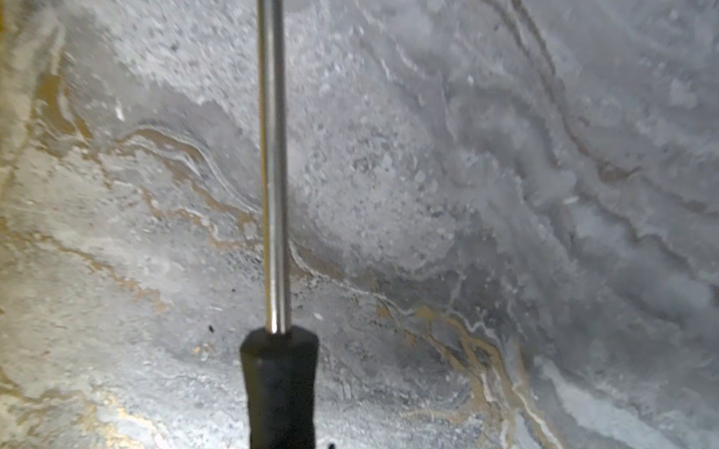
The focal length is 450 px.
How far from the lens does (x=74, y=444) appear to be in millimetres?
149

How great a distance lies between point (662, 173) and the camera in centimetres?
17.1

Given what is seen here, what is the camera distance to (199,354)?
15.4 cm

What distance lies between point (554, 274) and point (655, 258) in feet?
0.11

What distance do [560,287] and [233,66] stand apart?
0.14m

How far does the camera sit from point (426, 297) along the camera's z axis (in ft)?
0.53

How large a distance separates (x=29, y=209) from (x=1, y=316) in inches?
1.53

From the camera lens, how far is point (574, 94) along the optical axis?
0.557ft

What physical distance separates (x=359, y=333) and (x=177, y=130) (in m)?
0.10

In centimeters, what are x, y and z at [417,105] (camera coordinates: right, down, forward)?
(1.9, -3.9, 16.5)

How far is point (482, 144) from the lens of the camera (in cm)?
16.6

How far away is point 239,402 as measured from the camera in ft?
0.51

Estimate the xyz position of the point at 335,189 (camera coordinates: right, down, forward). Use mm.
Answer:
(-10, -12, 161)

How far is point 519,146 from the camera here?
0.549 feet

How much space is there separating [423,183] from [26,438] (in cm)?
17.0

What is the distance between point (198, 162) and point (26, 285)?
0.255ft

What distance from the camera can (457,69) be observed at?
0.17 meters

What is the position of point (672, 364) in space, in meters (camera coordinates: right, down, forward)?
(0.104, 0.045, 0.169)
